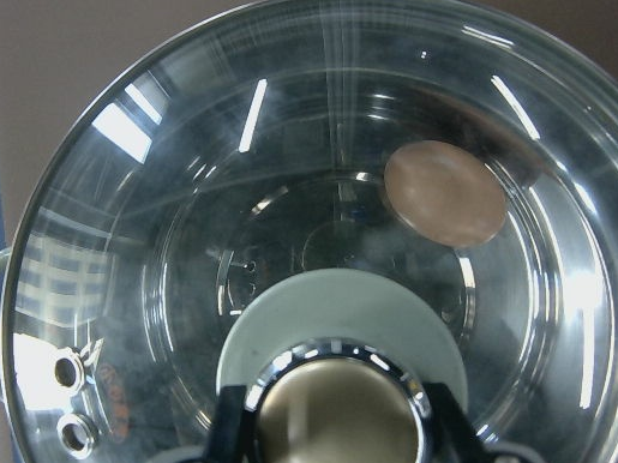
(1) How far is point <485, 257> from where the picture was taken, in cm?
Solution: 26.4 centimetres
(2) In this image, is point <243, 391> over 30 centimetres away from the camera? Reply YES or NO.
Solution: NO
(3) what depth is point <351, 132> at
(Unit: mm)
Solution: 264 millimetres
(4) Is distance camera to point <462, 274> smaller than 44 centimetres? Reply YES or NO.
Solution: YES
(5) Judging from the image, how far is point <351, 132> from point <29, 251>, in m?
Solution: 0.148 metres
